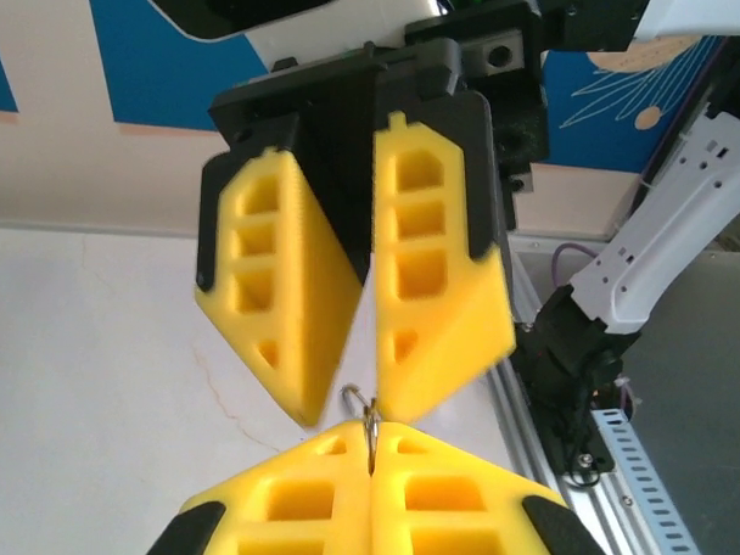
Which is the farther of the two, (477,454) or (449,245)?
(477,454)

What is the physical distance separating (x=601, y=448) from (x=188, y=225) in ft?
2.064

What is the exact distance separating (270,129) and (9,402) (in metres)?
0.483

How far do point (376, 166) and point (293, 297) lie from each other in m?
0.035

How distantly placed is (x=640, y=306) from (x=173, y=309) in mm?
496

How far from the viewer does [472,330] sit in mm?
96

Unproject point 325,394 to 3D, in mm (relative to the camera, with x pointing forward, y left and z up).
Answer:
(116, 11, -28)

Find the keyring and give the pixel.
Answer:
[369,409]

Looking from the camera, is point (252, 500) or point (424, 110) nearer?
point (252, 500)

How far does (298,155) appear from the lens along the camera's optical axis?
0.402 ft

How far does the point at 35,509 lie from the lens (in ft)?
1.287

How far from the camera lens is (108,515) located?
15.64 inches

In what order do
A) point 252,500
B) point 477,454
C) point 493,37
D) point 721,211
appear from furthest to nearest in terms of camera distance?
point 477,454
point 721,211
point 493,37
point 252,500

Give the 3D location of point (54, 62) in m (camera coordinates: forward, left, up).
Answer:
(0.552, 0.371, 0.253)

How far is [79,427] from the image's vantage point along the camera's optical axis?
446 millimetres

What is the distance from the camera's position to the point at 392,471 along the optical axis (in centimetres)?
7.2

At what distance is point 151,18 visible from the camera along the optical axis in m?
0.531

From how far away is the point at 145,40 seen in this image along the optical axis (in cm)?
54.6
